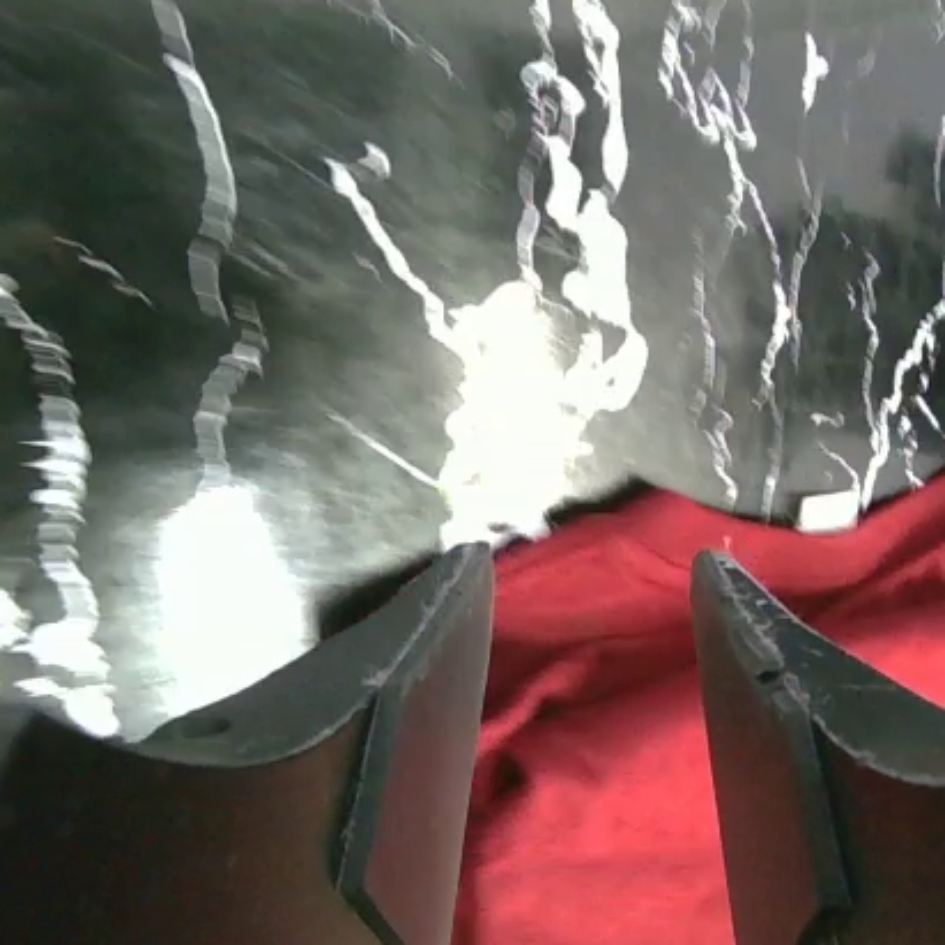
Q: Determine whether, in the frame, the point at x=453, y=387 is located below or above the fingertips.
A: above
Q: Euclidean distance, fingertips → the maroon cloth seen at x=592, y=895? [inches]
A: 5.2 inches
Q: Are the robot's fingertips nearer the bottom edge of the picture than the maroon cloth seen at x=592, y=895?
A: no
